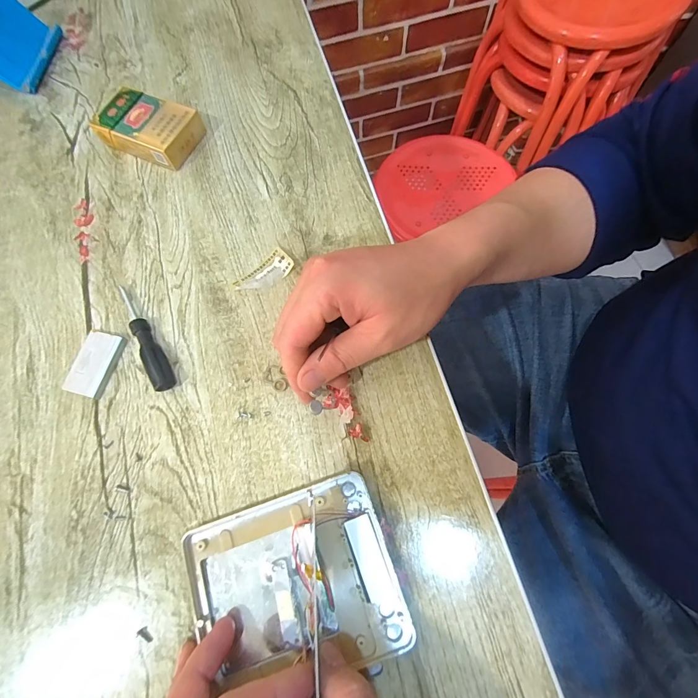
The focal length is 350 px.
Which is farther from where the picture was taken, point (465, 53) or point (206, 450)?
point (465, 53)

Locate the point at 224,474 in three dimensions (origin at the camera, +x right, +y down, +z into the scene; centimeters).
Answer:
(-8.9, 9.0, 24.8)

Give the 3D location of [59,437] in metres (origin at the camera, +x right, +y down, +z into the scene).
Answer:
(-0.218, 0.066, 0.260)

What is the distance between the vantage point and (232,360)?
0.273 meters

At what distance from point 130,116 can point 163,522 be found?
35.6 centimetres

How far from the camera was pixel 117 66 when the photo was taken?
38.0 centimetres

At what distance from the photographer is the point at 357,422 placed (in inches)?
9.98

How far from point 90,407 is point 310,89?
36.3 cm

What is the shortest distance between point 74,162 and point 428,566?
47.1 centimetres

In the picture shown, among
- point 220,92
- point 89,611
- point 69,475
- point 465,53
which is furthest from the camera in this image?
point 465,53

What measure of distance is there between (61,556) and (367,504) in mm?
212

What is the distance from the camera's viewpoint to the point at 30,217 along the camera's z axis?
1.057 ft

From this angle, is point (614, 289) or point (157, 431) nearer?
point (157, 431)

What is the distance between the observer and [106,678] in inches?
8.37

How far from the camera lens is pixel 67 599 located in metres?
0.227

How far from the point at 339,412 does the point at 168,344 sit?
0.149 m

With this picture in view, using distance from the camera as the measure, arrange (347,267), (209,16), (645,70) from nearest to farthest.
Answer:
(347,267), (209,16), (645,70)

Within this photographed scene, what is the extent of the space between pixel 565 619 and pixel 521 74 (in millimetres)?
931

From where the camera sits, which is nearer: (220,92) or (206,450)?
(206,450)

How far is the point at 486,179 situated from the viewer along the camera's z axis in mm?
694

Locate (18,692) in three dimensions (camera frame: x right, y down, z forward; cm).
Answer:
(-20.2, 21.0, 21.1)

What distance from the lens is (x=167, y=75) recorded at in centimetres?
37.2

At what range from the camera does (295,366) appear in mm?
219
